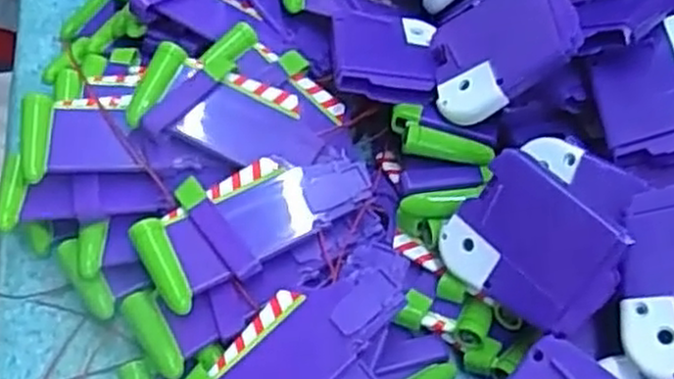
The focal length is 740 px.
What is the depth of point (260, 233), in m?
0.29
